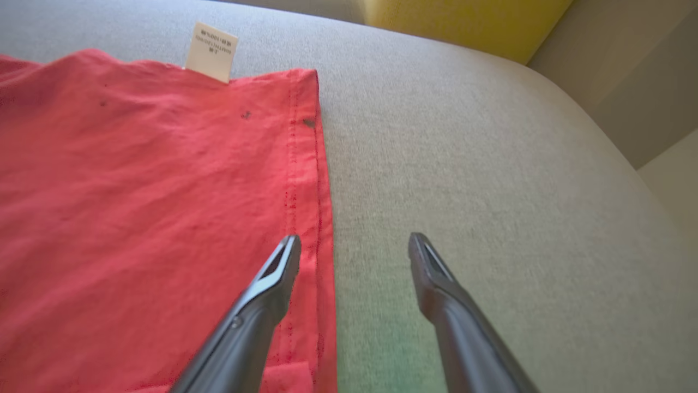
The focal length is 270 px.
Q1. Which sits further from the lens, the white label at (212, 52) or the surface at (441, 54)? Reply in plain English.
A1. That would be the surface at (441, 54).

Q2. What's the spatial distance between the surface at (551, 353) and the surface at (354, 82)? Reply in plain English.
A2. Looks like 226 mm.

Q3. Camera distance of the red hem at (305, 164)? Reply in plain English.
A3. Somewhere near 151 mm.

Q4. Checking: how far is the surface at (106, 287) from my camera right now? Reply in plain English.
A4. Roughly 103 mm from the viewpoint.

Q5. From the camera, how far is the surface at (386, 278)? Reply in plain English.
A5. Approximately 139 mm.

